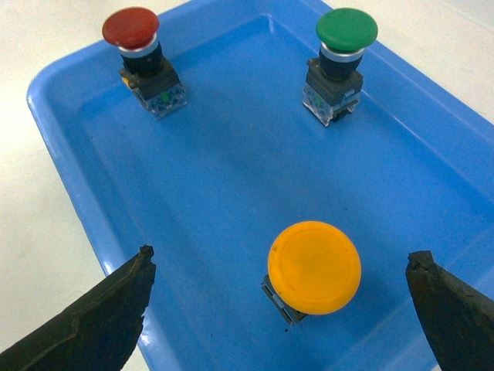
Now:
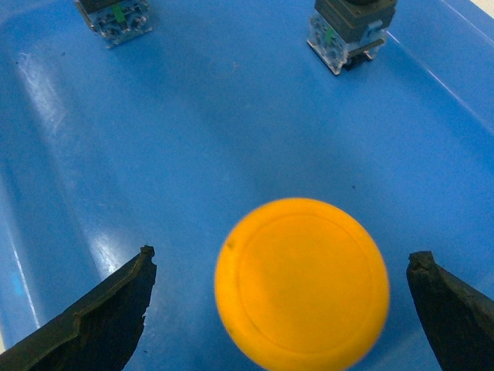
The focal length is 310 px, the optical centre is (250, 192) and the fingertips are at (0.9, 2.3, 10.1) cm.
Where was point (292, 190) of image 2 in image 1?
[302, 215]
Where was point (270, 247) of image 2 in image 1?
[296, 248]
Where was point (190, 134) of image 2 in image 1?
[224, 179]
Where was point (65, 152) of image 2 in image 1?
[136, 200]
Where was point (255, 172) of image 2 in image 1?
[274, 203]
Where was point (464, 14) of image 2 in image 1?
[411, 79]
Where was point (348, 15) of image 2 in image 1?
[330, 90]
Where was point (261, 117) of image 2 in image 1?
[274, 162]
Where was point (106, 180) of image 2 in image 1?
[167, 218]
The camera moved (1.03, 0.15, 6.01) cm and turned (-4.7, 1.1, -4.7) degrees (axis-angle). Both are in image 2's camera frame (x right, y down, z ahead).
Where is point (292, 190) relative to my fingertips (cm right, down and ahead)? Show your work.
Match in image 1: (302, 215)
Lens distortion: small
Corrected for the turn = (302, 215) rotated by (4.7, -1.1, 4.7) degrees = (295, 193)
Disparity in x = 295 - 292 = 3 px, too small to triangulate
Estimated depth: about 15.2 cm
Right of the camera = (x - centre x) * depth / focal length = (292 - 250) * 15.2 / 310 = 2.1 cm
Down from the camera = (y - centre y) * depth / focal length = (190 - 192) * 15.2 / 310 = -0.1 cm
From the fingertips = (right, down, depth) - fingertips = (2.1, -0.1, 15.2) - (0.9, 2.3, 10.1) = (1.2, -2.4, 5.1) cm
Between the fingers? no
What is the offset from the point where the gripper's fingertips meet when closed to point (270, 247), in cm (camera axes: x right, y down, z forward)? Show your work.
Match in image 1: (296, 248)
Lens distortion: small
Corrected for the turn = (296, 248) rotated by (4.7, -1.1, 4.7) degrees = (286, 225)
Disparity in y = 225 - 247 = -22 px
Pixels from centre = 225 - 192 = 33 px
Depth = (focal length * move down - pixels from centre * move ahead) / disparity = (310 * 0.15 - 33 * 6.01) / (-22) = (46.5 - 198.33) / (-22) = -151.83 / (-22) = 6.9 cm
Right of the camera = (x - centre x) * depth / focal length = (270 - 250) * 6.9 / 310 = 0.4 cm
Down from the camera = (y - centre y) * depth / focal length = (247 - 192) * 6.9 / 310 = 1.2 cm
From the fingertips = (right, down, depth) - fingertips = (0.4, 1.2, 6.9) - (0.9, 2.3, 10.1) = (-0.5, -1.1, -3.2) cm
Between the fingers? no
